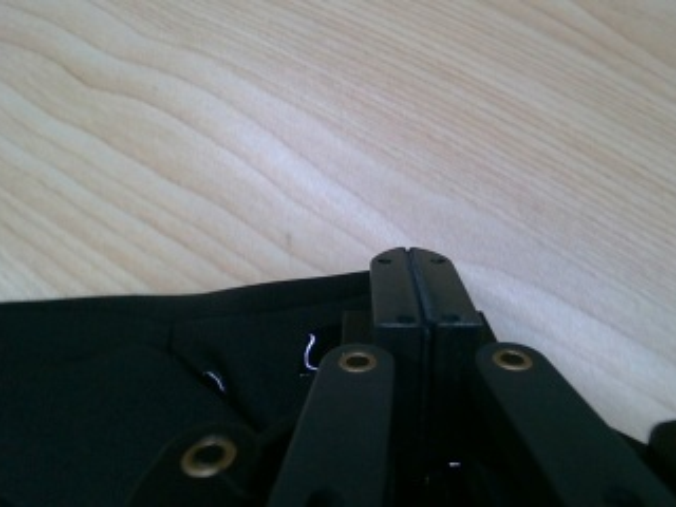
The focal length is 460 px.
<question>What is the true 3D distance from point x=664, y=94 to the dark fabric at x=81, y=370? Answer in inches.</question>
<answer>Roughly 7 inches in a straight line.</answer>
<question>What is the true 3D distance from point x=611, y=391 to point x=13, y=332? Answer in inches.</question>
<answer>Roughly 6 inches in a straight line.</answer>
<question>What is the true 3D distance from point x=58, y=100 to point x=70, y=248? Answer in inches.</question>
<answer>Roughly 2 inches in a straight line.</answer>
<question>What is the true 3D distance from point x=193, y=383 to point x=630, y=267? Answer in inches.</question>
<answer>Roughly 4 inches in a straight line.</answer>
